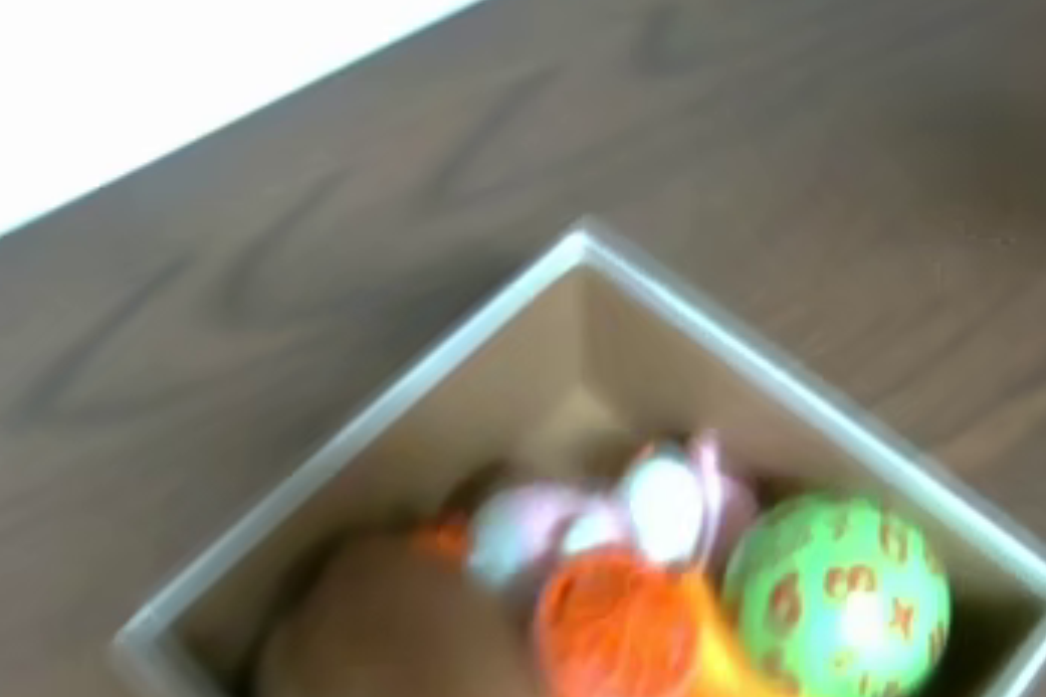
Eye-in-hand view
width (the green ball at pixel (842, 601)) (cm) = 6
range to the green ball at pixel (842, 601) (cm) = 27
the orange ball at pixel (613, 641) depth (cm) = 29
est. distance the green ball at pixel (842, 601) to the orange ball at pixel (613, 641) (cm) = 7
